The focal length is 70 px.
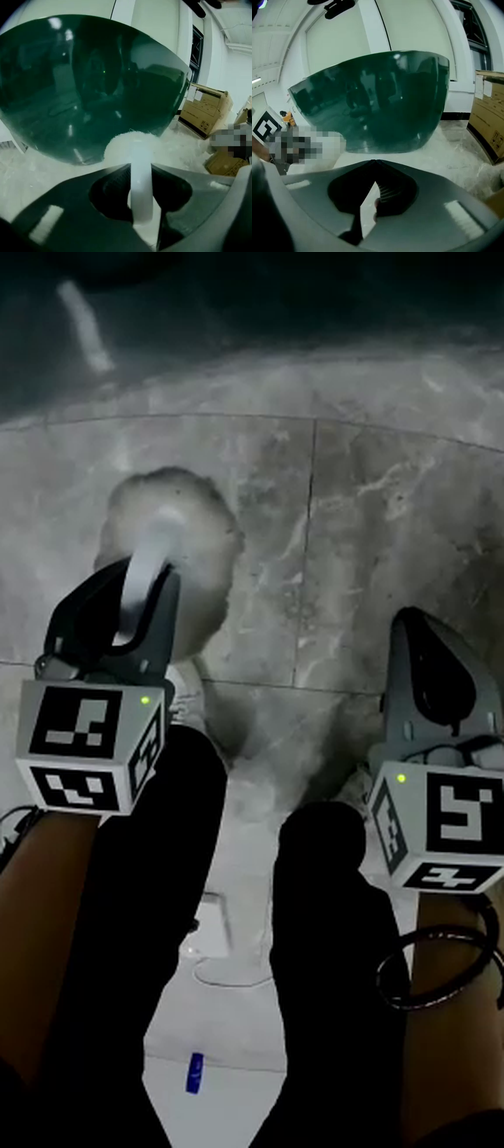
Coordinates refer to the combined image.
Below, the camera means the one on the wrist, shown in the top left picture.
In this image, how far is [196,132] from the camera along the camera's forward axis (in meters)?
0.615

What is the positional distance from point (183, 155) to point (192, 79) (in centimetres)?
176.7

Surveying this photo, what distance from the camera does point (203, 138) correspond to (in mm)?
528

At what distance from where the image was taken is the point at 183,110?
0.773m

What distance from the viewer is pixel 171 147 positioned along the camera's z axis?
1.602ft

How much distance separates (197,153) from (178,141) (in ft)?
0.621

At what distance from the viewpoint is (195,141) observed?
51.3cm

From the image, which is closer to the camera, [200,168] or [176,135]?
[200,168]

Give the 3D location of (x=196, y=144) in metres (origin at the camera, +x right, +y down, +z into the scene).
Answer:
(0.616, 0.171, 0.479)

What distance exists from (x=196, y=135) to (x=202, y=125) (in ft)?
0.437

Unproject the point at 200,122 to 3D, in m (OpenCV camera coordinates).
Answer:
(0.787, -0.039, 0.562)

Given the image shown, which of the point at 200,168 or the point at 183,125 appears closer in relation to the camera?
the point at 200,168

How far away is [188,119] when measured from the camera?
2.334 feet

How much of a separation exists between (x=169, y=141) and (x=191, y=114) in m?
0.489

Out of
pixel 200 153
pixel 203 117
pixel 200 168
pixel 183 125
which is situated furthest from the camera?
pixel 183 125

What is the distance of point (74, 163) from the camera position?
36.3 centimetres

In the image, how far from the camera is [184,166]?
0.336m
